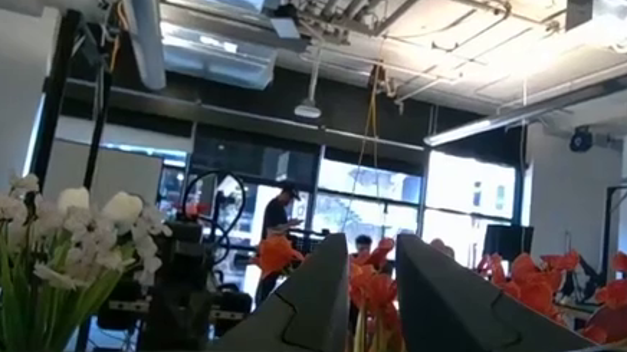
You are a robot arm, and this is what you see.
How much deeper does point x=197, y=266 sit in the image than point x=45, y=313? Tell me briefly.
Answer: Estimated 0.181 meters.
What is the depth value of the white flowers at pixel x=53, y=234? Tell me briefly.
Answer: Looks like 0.436 meters.
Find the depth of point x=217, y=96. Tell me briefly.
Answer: Approximately 4.405 meters.
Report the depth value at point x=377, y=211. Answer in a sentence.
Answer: I'd say 4.498 meters.
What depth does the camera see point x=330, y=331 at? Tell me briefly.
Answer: 0.064 meters from the camera.
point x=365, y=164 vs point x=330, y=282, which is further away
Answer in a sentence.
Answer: The farther one is point x=365, y=164.
